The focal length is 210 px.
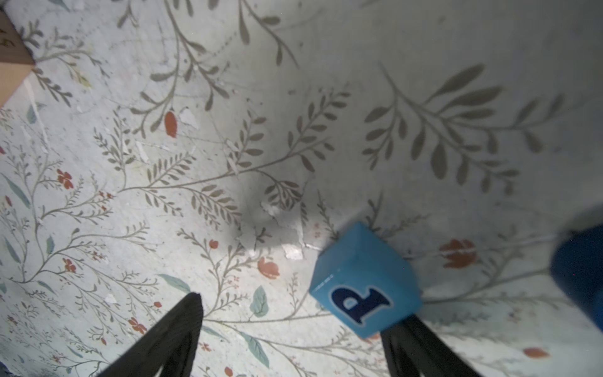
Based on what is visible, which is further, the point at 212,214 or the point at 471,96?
the point at 212,214

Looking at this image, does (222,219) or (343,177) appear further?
(222,219)

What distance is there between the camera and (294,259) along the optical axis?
10.3 cm

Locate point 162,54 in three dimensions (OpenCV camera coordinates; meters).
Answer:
(-0.052, -0.049, 0.086)

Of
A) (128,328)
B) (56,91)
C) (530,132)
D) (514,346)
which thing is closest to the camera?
(530,132)

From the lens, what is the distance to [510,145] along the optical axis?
0.062 metres

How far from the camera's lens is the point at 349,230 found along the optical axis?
86 millimetres

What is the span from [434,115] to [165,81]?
103 millimetres

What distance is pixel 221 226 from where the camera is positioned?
0.109 meters

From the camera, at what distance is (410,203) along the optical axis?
0.251 ft

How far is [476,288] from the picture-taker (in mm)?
80

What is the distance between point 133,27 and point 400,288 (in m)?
0.137

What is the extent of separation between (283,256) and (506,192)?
8.6 centimetres

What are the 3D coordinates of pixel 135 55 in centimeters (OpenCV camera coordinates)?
(-6.6, -5.1, 9.0)

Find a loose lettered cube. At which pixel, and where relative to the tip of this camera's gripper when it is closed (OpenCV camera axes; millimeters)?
(365, 283), offset (27, -18, -21)

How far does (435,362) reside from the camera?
0.202ft

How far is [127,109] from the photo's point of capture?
4.00 inches

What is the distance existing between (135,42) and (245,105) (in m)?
0.054
